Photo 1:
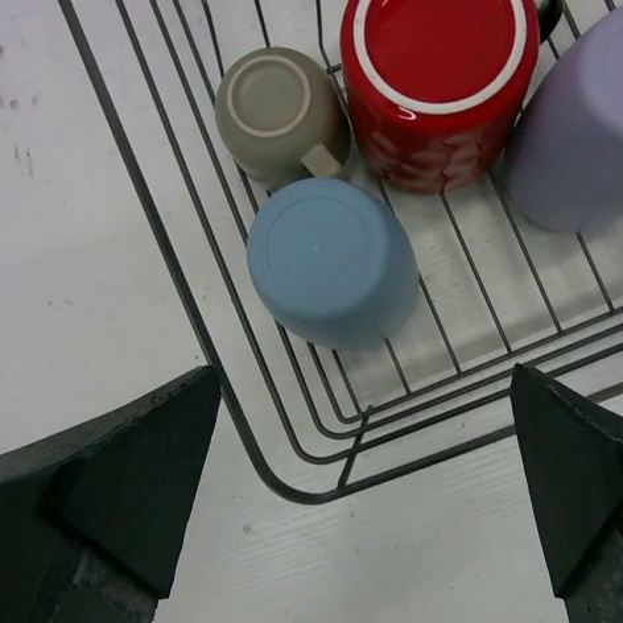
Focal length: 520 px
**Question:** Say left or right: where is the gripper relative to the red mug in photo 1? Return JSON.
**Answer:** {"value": "left"}

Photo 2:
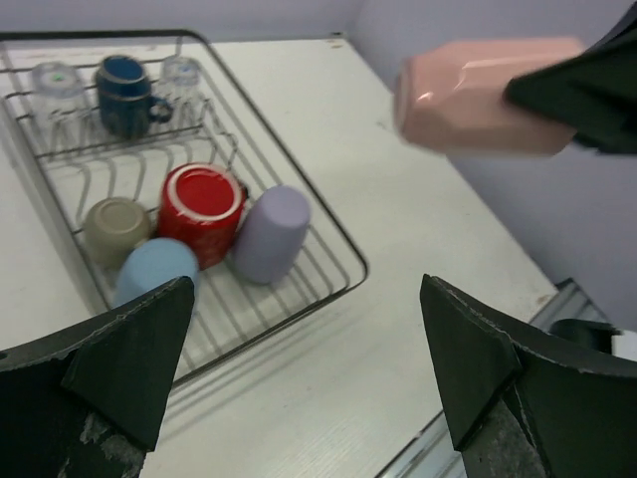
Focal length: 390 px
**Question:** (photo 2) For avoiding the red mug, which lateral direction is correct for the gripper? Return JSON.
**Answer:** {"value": "right"}

